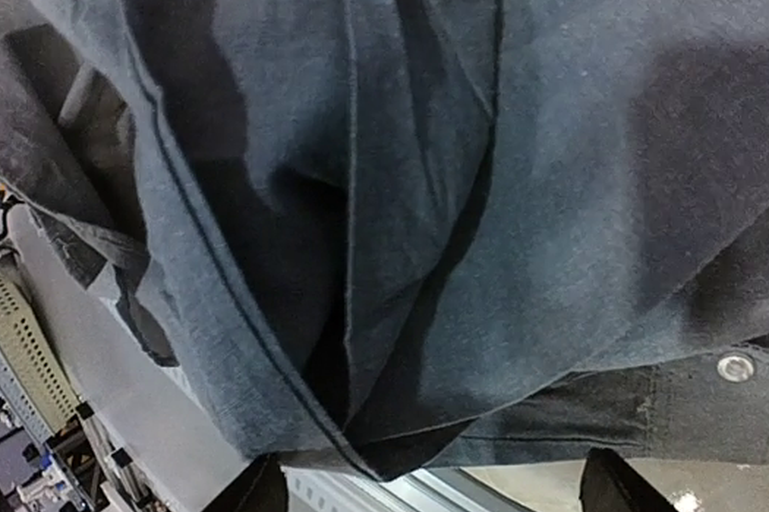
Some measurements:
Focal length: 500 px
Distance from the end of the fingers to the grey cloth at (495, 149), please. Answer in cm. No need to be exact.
8 cm
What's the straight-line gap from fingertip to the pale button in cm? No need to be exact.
10 cm
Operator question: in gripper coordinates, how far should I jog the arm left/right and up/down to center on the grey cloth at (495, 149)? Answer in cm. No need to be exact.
right by 2 cm, up by 5 cm
